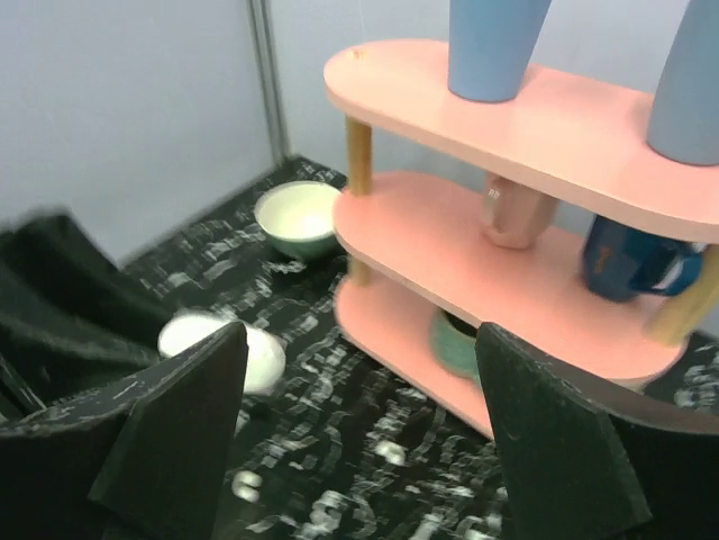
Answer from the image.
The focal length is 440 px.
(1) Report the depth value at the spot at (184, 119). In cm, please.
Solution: 77.7cm
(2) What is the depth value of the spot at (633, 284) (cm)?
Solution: 39.1cm
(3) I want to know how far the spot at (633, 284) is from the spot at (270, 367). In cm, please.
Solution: 33.3cm
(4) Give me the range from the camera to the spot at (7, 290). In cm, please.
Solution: 19.8cm
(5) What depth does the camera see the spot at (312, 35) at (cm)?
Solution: 77.1cm
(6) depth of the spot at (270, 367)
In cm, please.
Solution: 23.5cm
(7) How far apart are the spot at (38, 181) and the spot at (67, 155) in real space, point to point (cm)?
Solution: 5.5cm
